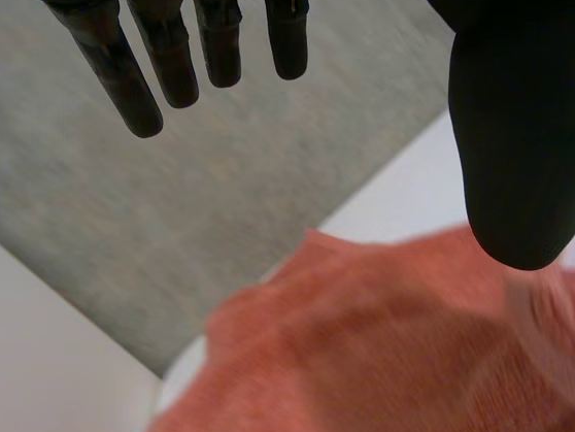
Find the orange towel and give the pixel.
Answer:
(399,362)

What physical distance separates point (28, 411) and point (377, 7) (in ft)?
1.92

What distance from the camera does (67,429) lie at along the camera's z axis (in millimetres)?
371

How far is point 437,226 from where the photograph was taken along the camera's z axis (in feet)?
1.11

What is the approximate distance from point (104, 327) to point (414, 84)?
20.87 inches

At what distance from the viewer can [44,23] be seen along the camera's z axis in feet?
1.51

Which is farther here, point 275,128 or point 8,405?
point 275,128

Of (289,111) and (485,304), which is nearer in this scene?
(485,304)

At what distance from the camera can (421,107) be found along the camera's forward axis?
0.56 metres

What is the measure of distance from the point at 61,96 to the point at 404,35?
0.44 meters

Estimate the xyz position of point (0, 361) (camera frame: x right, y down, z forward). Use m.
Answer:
(-0.266, 0.135, 0.380)

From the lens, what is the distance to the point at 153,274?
0.54 metres

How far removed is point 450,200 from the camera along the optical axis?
1.173 ft

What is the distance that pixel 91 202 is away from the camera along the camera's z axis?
0.51 metres

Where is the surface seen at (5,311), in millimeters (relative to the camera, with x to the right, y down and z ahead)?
(-296, 101, 429)

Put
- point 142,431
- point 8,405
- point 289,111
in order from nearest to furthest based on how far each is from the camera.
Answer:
1. point 8,405
2. point 142,431
3. point 289,111

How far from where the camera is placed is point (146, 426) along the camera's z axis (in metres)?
0.45

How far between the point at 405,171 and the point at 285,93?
18.2cm
